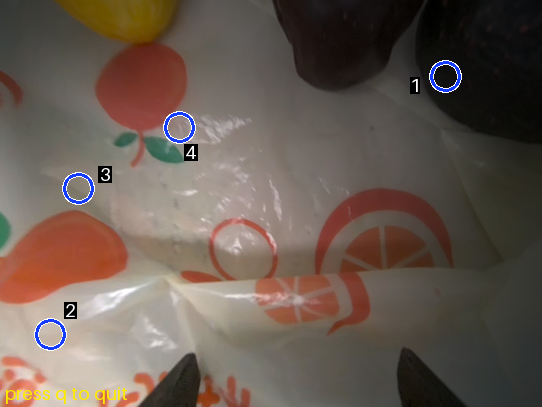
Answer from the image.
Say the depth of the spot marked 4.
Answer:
129 millimetres
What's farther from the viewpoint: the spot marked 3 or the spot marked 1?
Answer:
the spot marked 3
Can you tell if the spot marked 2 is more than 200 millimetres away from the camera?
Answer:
no
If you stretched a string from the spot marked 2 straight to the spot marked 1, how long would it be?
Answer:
182 millimetres
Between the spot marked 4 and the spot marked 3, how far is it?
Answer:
52 millimetres
